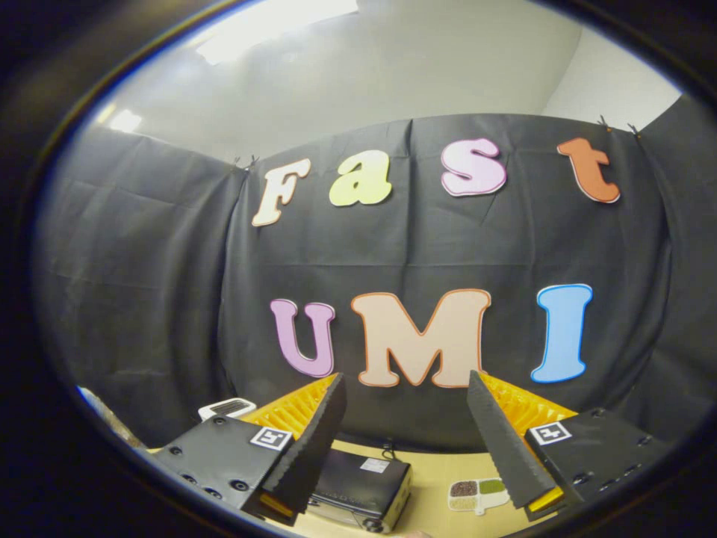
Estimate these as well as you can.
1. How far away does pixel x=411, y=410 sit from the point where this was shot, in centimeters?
58 centimeters, roughly.
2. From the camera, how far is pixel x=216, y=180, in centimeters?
Its depth is about 103 centimeters.
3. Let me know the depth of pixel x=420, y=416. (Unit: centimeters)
I'd estimate 57 centimeters.
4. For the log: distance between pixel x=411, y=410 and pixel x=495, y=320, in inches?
Close to 15 inches.
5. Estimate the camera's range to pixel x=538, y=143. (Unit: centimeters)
That's 51 centimeters.
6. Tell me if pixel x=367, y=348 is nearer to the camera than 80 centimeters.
yes
